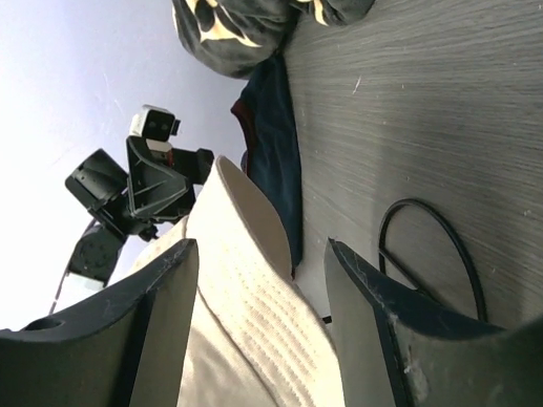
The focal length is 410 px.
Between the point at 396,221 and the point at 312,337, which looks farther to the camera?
the point at 396,221

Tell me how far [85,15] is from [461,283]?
0.769 metres

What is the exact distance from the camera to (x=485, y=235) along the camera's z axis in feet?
0.815

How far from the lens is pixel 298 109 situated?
588 mm

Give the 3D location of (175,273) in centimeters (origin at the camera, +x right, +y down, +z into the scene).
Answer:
(-2.6, 1.9, 11.2)

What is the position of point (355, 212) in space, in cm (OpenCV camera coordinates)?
(9.0, 0.9, 44.5)

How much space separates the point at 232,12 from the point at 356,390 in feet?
1.588

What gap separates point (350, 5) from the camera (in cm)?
33.0

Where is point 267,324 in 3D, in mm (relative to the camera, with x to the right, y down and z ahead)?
(-2, 55, 189)

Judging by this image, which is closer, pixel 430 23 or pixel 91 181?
pixel 430 23

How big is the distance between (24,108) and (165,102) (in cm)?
25.9

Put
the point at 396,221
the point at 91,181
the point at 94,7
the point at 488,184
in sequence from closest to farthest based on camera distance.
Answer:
1. the point at 488,184
2. the point at 396,221
3. the point at 91,181
4. the point at 94,7

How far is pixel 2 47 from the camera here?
723mm

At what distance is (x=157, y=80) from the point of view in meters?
0.803

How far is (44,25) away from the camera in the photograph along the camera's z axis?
2.392 feet

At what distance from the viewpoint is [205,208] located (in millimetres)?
214

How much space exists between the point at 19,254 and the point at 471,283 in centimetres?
86.0

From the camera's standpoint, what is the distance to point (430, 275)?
31.8 cm

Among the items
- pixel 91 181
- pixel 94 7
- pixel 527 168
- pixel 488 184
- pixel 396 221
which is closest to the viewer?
pixel 527 168

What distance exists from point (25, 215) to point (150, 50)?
0.412 meters

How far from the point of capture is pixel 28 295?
861 mm

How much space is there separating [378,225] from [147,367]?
33.2cm

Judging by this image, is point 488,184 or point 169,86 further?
point 169,86
